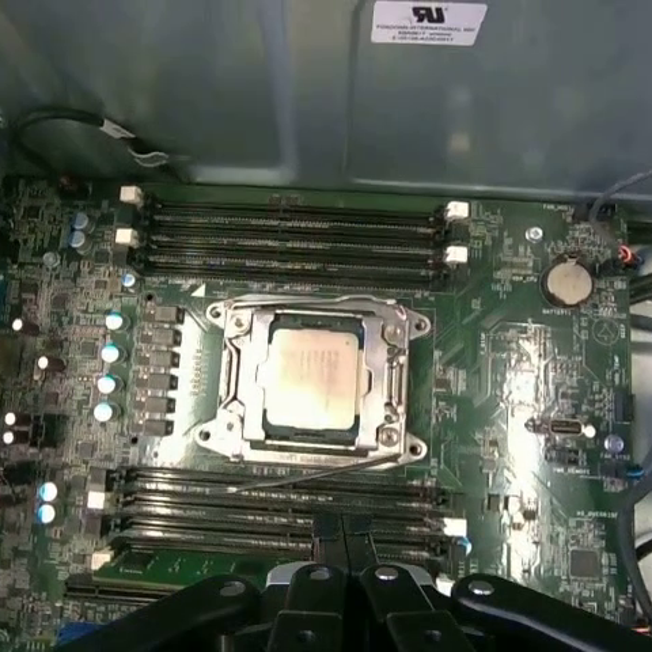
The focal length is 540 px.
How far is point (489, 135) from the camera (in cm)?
20.5
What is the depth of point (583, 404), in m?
0.240
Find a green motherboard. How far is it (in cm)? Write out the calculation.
Pixel: (518, 406)
Edge pixels: (33, 414), (629, 404)
Apparent span = sqrt((629 - 33)^2 + (414 - 404)^2) = 596 px
True span ≈ 26.7 cm
Distance = focal length * true span / apparent span = 540 * 26.7 / 596 = 24.2 cm
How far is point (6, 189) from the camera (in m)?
0.263
